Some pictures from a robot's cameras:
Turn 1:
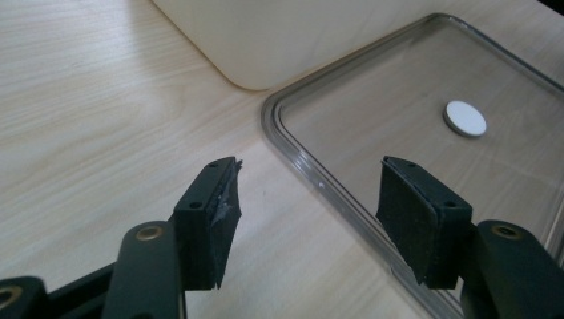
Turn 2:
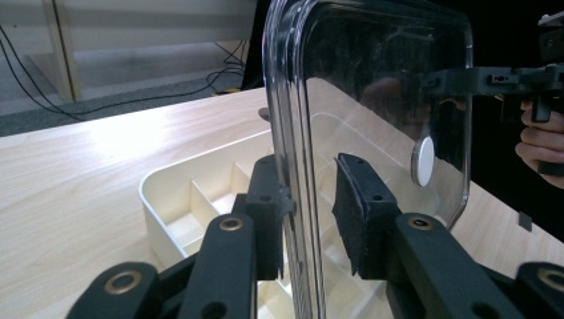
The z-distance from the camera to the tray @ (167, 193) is 28.3 centimetres.
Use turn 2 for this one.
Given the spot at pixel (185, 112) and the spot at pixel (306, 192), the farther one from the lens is the spot at pixel (185, 112).
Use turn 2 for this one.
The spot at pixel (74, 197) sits 30.3 centimetres from the camera.
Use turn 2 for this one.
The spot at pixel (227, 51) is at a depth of 206.0 centimetres.
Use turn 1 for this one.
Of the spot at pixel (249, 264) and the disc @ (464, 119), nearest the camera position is the spot at pixel (249, 264).
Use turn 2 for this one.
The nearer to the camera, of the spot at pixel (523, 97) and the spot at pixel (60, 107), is the spot at pixel (523, 97).
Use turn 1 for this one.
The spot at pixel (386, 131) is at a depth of 21.8 centimetres.
